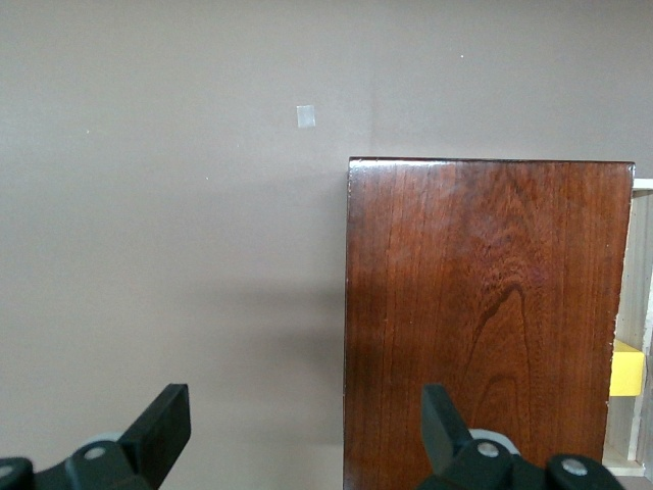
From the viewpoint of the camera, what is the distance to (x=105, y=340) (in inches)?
23.76

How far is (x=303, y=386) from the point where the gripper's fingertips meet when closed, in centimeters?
46.5

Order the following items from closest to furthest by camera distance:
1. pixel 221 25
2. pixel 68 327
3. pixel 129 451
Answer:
pixel 129 451 → pixel 221 25 → pixel 68 327

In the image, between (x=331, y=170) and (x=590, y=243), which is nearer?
(x=590, y=243)

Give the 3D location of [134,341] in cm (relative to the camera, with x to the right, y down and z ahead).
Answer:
(-30.0, 14.1, 60.2)

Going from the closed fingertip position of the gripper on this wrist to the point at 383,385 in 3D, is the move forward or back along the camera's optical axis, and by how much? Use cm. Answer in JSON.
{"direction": "forward", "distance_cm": 21.6}

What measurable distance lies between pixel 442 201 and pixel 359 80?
0.901ft

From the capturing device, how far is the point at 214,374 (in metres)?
0.605

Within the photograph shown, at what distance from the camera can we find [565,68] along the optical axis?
538 mm

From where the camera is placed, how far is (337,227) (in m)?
0.573

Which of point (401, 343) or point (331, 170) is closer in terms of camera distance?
point (401, 343)

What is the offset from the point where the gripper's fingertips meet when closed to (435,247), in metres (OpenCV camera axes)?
(0.108, -0.064, 0.200)

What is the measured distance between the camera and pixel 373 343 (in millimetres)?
376

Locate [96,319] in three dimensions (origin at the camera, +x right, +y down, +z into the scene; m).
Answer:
(-0.356, 0.106, 0.600)

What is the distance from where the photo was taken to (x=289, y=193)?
568 mm

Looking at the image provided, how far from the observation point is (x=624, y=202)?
35.4 cm

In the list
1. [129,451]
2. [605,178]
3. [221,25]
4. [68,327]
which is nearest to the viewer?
[129,451]

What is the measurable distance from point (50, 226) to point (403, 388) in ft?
1.815

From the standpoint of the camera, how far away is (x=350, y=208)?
14.20 inches

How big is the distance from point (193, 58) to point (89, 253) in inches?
12.72

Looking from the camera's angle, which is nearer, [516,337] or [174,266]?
[516,337]

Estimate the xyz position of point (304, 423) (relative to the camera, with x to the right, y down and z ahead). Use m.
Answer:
(-0.039, 0.270, 0.612)

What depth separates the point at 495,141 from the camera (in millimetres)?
553

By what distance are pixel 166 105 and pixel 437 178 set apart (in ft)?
1.340

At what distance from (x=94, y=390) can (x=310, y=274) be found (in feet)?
1.276

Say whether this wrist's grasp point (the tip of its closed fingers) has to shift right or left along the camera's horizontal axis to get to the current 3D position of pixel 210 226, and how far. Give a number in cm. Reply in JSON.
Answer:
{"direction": "left", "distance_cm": 16.3}

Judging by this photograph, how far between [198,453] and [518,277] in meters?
0.550
